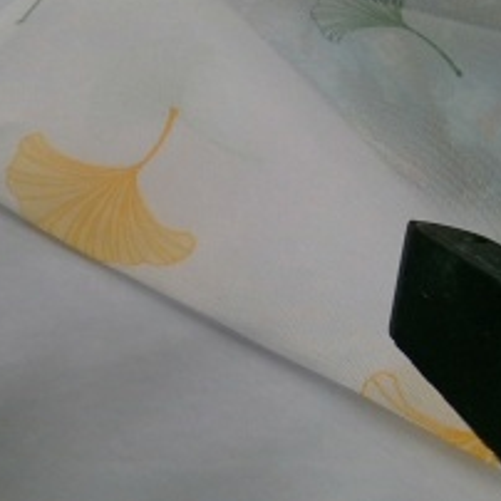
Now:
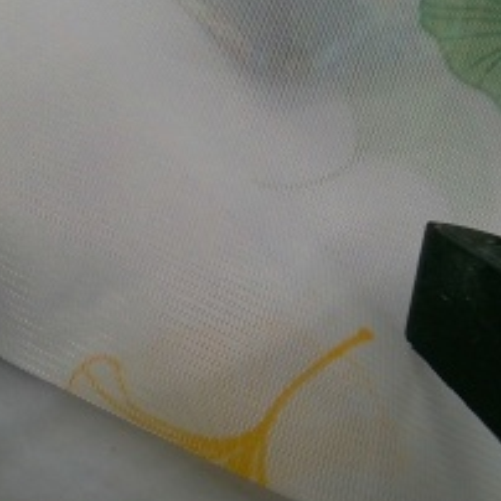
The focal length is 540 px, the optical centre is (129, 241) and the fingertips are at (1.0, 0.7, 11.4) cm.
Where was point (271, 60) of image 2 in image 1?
[450, 190]
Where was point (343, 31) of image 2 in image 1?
[496, 179]
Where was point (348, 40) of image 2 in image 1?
out of view
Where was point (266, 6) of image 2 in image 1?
[438, 155]
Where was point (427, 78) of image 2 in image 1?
out of view
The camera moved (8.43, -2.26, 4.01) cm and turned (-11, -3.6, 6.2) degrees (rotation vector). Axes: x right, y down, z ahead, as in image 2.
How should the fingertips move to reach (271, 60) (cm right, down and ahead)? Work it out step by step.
Same point in image 1: (450, 190)
Lens distortion: small
Without the rotation = (450, 190) rotated by (11, 3.6, -6.2) degrees = (500, 38)
Disparity in x = 500 - 271 = 229 px
Pixels from centre = 500 - 129 = 371 px
Depth = (focal length * move right - pixels from centre * move ahead) / disparity = (540 * 8.43 - 371 * 4.01) / 229 = (4552.2 - 1487.71) / 229 = 3064.49 / 229 = 13.4 cm
Right of the camera = (x - centre x) * depth / focal length = (271 - 129) * 13.4 / 540 = 3.5 cm
Down from the camera = (y - centre y) * depth / focal length = (60 - 241) * 13.4 / 540 = -4.5 cm
From the fingertips = (right, down, depth) - fingertips = (3.5, -4.5, 13.4) - (1.0, 0.7, 11.4) = (2.5, -5.2, 2.0) cm
Is that point where the fingertips would close? no
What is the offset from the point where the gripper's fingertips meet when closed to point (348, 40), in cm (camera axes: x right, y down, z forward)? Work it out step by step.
Same point in image 1: out of view, so can't triangulate
Depth ~ 12.5 cm
Right of the camera = (x - centre x) * depth / focal length = (348 - 129) * 12.5 / 540 = 5.1 cm
Down from the camera = (y - centre y) * depth / focal length = (40 - 241) * 12.5 / 540 = -4.7 cm
From the fingertips = (right, down, depth) - fingertips = (5.1, -4.7, 12.5) - (1.0, 0.7, 11.4) = (4.1, -5.4, 1.1) cm
Is that point where the fingertips would close? no
